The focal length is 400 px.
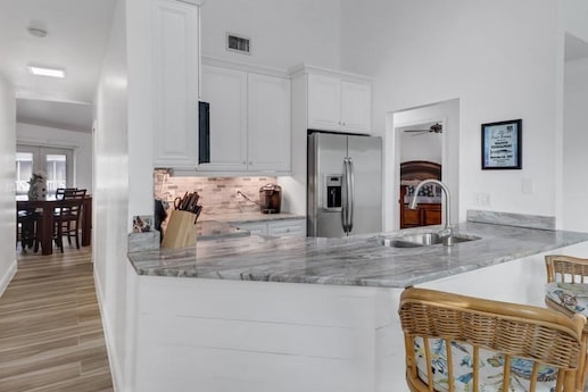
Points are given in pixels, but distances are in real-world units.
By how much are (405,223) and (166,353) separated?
4348mm

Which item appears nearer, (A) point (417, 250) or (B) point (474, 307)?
(B) point (474, 307)

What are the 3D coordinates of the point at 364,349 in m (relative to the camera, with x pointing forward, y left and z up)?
(1.67, -0.30, -0.65)

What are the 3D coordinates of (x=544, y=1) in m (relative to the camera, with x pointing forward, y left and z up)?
(2.98, -1.93, 1.50)

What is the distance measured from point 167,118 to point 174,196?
1.78 m

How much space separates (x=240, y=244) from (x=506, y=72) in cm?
262

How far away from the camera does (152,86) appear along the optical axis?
2389 mm

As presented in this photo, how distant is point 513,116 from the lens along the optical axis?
318 cm

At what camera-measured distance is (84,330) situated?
3.36 m

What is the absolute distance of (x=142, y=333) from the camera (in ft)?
6.18

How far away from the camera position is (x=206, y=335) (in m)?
1.82

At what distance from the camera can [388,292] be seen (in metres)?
1.69

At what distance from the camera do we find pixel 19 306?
3.99 metres

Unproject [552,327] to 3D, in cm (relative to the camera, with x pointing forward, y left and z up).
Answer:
(97, -66, -34)

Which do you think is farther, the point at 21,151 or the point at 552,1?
the point at 21,151

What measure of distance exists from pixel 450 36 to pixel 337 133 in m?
1.47

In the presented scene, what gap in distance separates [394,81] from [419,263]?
2.96m

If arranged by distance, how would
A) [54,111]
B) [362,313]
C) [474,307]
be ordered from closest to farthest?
[474,307]
[362,313]
[54,111]

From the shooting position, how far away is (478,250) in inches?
85.0

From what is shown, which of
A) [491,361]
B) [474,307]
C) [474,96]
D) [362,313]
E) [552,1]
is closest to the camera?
[474,307]

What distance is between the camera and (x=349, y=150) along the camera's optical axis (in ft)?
13.9

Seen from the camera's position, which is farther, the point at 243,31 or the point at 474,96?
the point at 243,31

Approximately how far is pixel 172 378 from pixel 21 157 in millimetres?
9638
